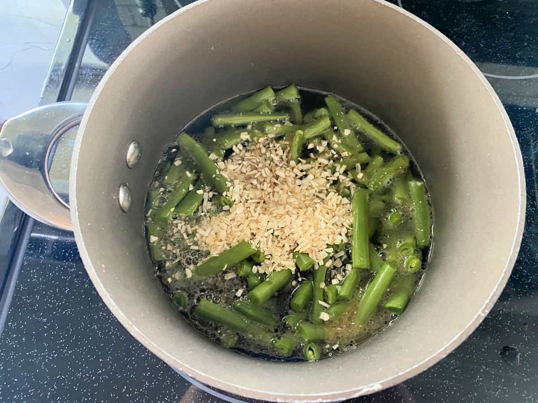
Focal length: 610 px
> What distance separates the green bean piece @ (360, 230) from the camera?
31 centimetres
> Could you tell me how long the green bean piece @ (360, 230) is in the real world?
4 centimetres
